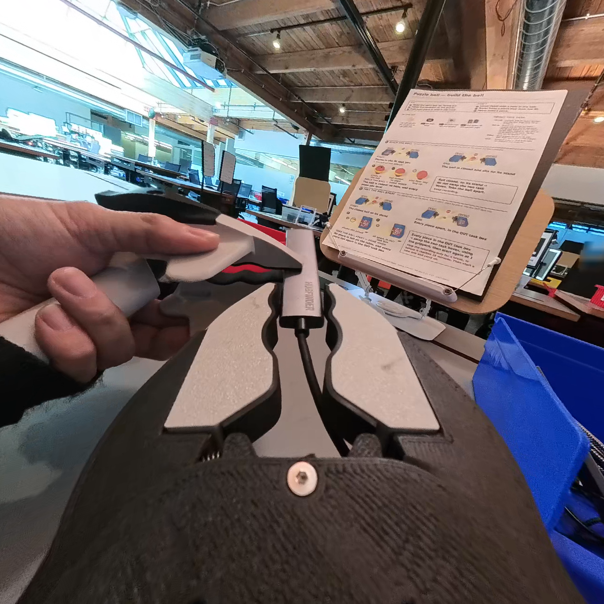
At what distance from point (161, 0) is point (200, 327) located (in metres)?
6.35

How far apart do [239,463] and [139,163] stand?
4937 mm

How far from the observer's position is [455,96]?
0.54m

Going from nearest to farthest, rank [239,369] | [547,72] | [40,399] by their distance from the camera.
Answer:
[239,369]
[40,399]
[547,72]

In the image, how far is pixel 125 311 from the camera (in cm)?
13.6

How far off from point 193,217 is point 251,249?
1.48 inches

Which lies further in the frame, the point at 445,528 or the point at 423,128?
the point at 423,128

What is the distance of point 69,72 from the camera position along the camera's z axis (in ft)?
15.12

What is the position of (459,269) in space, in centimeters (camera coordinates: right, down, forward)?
(25.4, -5.3, 40.9)

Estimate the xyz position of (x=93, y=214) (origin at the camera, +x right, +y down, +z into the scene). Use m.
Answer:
(-0.099, -0.042, 0.121)

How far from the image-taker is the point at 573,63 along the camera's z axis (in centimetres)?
290.1

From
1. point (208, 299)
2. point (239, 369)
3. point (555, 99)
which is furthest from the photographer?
point (555, 99)

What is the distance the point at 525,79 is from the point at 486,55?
0.50m

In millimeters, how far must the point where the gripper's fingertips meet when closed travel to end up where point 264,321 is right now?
51

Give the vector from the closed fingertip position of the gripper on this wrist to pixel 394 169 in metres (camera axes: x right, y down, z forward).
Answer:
(0.188, -0.260, 0.367)

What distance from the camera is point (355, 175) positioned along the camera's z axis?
1.799 feet

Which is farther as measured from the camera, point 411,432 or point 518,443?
point 518,443

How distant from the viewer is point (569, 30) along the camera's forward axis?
2775mm

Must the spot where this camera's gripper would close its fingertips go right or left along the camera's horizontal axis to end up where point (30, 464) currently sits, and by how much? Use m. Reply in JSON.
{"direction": "left", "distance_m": 0.151}

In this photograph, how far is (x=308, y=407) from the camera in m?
0.23

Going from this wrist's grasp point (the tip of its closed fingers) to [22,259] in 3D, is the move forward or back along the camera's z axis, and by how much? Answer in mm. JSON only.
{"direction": "back", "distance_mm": 32}

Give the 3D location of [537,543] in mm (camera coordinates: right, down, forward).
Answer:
(42, 43, 45)

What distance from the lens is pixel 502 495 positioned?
0.168 feet

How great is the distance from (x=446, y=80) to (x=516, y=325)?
19.353 feet

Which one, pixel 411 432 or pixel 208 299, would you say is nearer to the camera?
pixel 411 432

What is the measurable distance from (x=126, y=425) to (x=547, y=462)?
7.84 inches

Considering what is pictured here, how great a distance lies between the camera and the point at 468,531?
0.142ft
